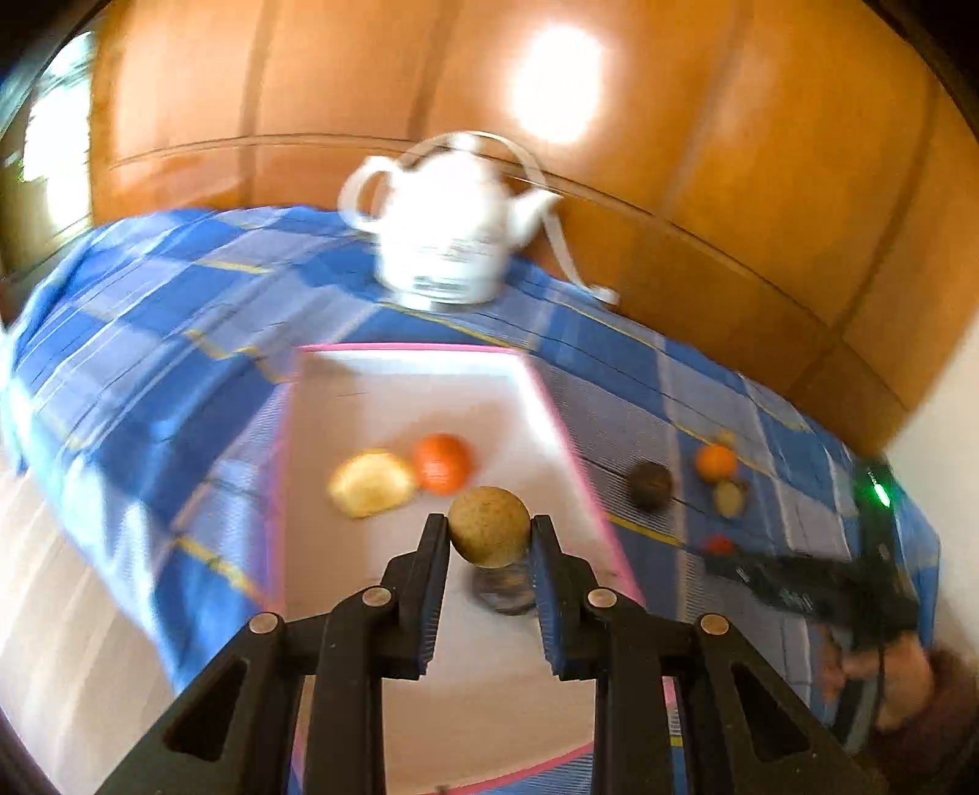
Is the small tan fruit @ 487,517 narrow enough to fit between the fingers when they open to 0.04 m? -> Yes.
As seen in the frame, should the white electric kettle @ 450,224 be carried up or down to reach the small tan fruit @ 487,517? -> Down.
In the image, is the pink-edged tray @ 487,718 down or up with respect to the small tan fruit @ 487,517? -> Down.
